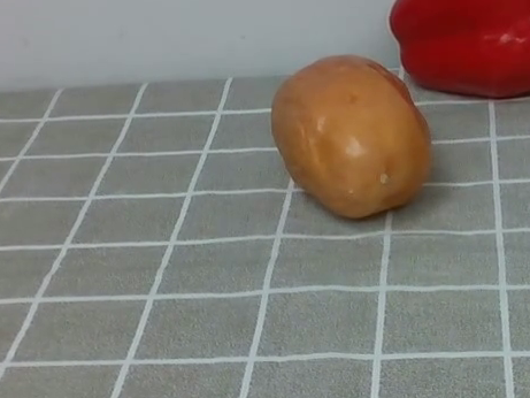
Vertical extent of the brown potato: 55 mm
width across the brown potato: 61 mm
